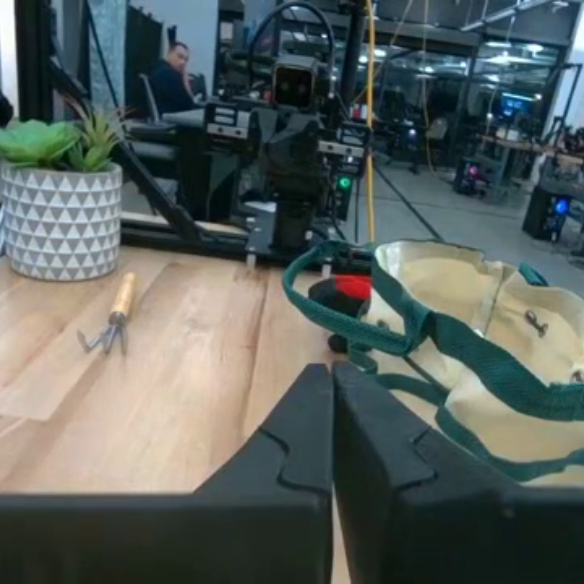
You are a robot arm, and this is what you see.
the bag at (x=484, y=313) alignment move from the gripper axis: Right: 14.3 centimetres, down: 9.7 centimetres
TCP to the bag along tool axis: 27.0 centimetres
